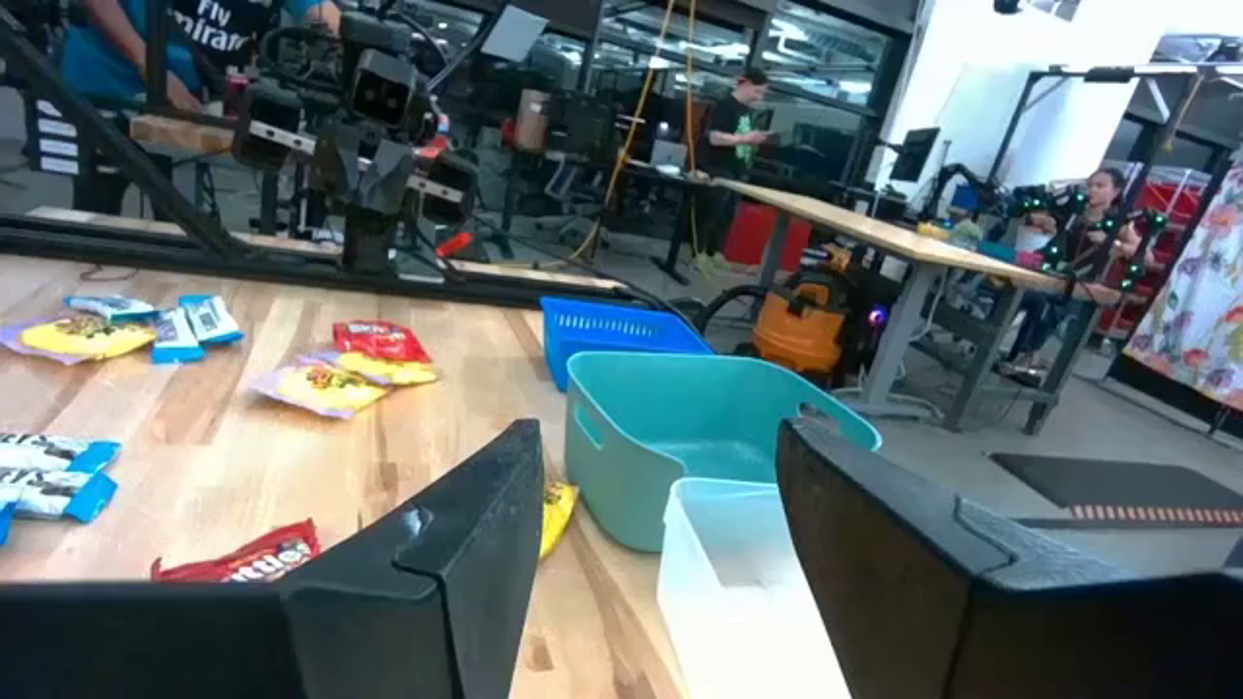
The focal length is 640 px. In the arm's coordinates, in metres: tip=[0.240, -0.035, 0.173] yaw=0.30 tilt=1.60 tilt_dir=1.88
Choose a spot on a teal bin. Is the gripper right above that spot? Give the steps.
Teal bin: at (674, 416)
Going straight down, the gripper lands: below the picture
Error right in the picture ≈ 0.069 m
Error up in the picture ≈ 0.366 m
Picture right, in the arm's axes = (cos(yaw), sin(yaw)) = (cos(0.30), sin(0.30)) = (0.955, 0.296)
Picture up, in the arm's axes = (-sin(yaw), cos(yaw)) = (-0.296, 0.955)
Move = error right × picture right + error up × picture up = 0.069 × (0.955, 0.296) + 0.366 × (-0.296, 0.955) = (-0.042, 0.370) m
Target = tip + move = (0.240, -0.035) + (-0.042, 0.370) = (0.198, 0.335) m
Length of the move = √((-0.042)² + 0.370²) = 0.372 m
Lined up (within 0.02 m)? 0.372 ≥ 0.02, so no
